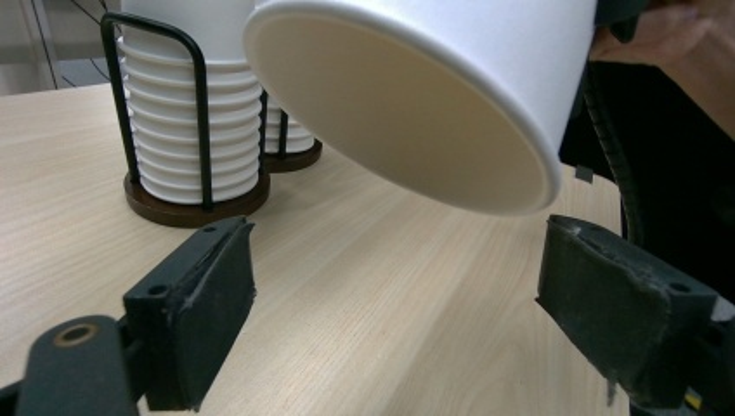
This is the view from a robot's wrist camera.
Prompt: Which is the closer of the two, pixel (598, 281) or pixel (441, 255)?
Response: pixel (598, 281)

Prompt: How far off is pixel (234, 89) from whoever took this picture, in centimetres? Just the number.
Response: 23.8

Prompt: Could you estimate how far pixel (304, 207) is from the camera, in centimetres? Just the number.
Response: 31.0

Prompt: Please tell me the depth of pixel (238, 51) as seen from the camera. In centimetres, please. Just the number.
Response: 23.1

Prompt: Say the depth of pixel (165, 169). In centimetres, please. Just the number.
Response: 24.9

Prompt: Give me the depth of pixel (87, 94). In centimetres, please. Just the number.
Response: 43.2

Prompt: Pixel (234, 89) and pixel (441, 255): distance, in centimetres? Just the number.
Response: 18.5

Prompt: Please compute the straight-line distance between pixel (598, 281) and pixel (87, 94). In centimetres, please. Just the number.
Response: 53.5

